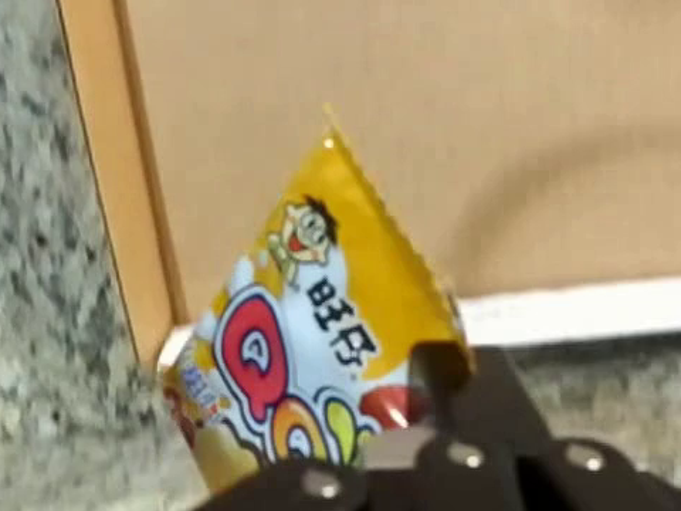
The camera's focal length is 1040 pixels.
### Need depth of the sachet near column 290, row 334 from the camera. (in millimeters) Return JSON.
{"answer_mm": 179}

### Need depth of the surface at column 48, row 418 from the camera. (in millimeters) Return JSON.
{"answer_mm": 434}

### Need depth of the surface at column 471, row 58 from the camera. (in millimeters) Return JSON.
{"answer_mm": 383}

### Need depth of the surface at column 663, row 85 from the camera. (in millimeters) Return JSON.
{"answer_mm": 380}

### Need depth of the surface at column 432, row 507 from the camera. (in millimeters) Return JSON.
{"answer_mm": 117}

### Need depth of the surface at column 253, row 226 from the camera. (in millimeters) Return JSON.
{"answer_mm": 405}

